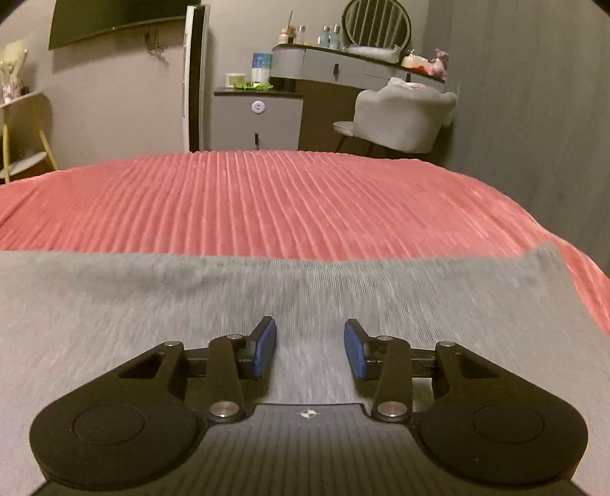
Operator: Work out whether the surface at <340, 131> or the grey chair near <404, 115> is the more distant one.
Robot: The surface at <340, 131> is further away.
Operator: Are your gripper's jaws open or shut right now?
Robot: Open
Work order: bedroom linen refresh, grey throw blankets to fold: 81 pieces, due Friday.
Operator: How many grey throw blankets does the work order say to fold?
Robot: 81 pieces
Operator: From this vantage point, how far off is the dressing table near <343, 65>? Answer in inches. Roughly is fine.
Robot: Close to 45 in.
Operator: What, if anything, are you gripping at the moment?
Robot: I'm not gripping anything; there's nothing between my fingers.
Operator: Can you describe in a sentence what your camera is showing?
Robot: A bedroom seen from over a bed, with grey fabric lying on a pink ribbed cover, my gripper in the foreground, and a dressing table and chair in the background.
